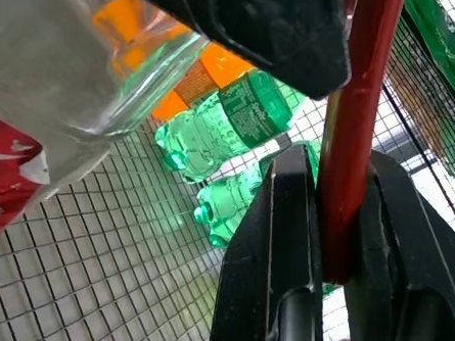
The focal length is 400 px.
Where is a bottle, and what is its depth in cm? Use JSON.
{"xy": [240, 116], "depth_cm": 33.1}
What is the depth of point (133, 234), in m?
0.254
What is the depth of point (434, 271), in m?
0.060
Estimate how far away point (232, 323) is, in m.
0.057
